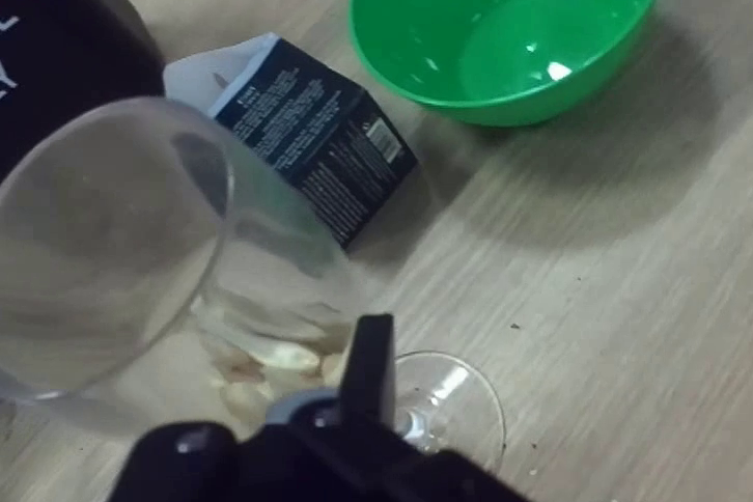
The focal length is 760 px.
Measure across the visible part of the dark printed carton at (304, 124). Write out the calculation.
True size ≈ 12.3 cm
Edges: (218, 50), (388, 197)
Apparent size = √((388 − 218)² + (197 − 50)²) = 225 px
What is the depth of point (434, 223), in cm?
39.4
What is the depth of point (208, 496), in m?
0.095
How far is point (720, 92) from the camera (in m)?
0.361
